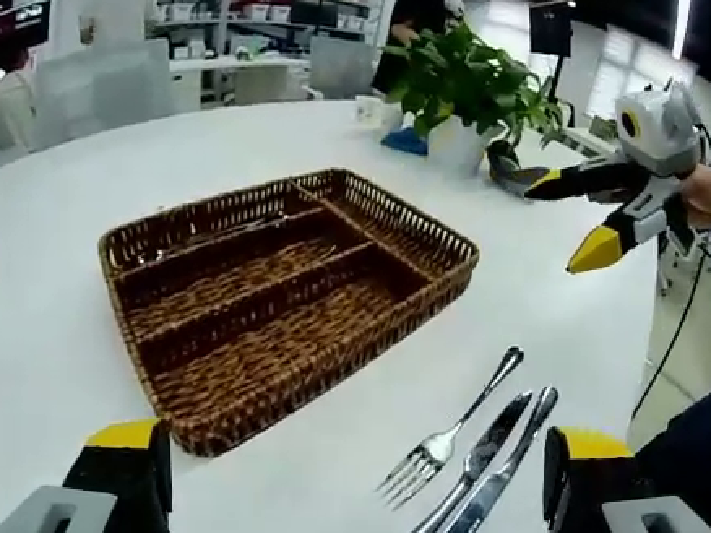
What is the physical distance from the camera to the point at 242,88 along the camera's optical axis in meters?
2.67

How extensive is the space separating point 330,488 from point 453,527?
3.58 inches

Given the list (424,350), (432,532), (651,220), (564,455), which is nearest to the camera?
(564,455)

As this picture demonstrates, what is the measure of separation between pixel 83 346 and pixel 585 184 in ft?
1.64

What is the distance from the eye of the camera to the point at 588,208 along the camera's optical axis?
74.8 cm

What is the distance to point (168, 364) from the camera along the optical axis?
0.23m

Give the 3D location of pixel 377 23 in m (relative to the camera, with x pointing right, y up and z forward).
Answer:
(0.308, 3.561, 4.115)

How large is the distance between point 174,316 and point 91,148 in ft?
2.08

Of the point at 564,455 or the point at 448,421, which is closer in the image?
the point at 564,455

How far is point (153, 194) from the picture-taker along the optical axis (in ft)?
1.51

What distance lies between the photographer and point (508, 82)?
0.54 meters

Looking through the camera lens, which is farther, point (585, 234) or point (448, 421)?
point (585, 234)

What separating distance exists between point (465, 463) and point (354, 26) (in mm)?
5194

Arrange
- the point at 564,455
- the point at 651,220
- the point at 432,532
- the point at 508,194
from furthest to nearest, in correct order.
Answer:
the point at 508,194, the point at 651,220, the point at 432,532, the point at 564,455

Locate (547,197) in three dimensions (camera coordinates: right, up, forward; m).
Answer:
(0.192, 0.068, 0.299)

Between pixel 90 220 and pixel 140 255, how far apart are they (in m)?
0.16

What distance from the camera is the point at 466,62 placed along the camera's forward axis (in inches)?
21.81

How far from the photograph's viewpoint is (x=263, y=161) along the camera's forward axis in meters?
0.60

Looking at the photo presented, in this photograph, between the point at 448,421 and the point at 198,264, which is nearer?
the point at 448,421

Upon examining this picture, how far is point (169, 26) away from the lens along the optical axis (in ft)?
9.35

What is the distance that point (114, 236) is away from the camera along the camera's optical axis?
297 mm

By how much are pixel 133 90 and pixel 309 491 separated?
1.08 meters

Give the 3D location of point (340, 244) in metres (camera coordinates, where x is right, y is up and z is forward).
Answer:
(-0.018, 0.025, 0.396)
